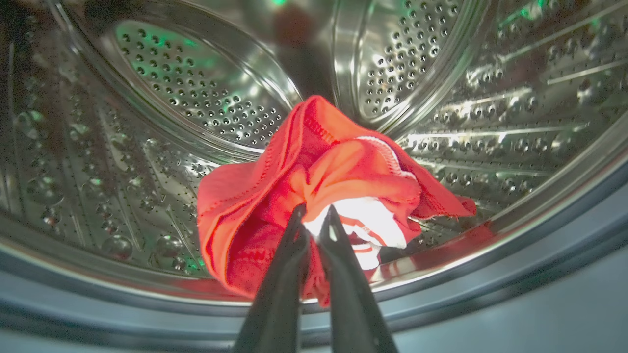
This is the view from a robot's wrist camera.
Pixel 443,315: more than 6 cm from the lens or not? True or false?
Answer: true
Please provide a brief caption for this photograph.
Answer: Gripper reaching for laundry in a drum
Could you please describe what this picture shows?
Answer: The picture shows a dark two-fingered gripper in front of a bunched red and white cloth item inside a perforated, shiny washing machine drum.
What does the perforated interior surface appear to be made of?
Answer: It appears to be made of polished metal, such as stainless steel.
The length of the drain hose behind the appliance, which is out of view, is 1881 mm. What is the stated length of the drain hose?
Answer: The stated length of the drain hose is 1881 mm.
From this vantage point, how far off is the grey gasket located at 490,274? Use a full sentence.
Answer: The grey gasket located at 490,274 is at a depth of 12 cm.
